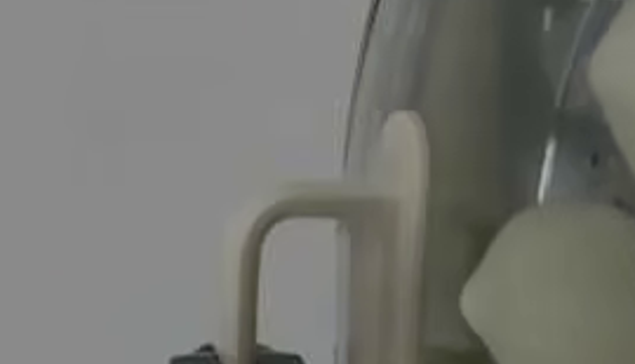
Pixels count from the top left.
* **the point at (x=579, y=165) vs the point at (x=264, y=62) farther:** point at (x=264, y=62)
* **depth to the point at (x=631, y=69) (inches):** 9.0
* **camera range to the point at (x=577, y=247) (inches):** 10.8
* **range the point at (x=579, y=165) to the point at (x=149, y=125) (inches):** 11.2
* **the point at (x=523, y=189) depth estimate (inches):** 12.6
